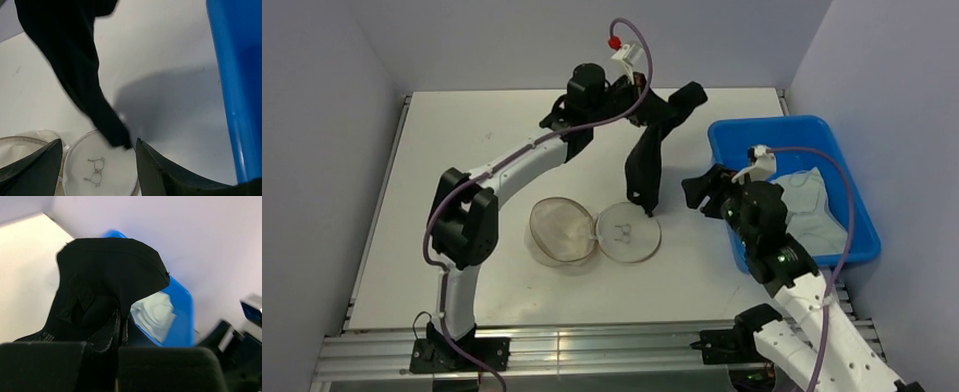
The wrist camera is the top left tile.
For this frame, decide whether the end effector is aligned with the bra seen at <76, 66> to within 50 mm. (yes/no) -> Yes.
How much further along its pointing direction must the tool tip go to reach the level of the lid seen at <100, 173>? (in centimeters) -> Approx. 8 cm.
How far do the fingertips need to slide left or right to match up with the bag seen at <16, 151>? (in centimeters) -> Left 18 cm.
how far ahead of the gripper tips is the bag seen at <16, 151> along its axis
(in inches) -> Approx. 5 in.
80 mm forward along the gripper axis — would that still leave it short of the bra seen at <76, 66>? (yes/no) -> Yes.
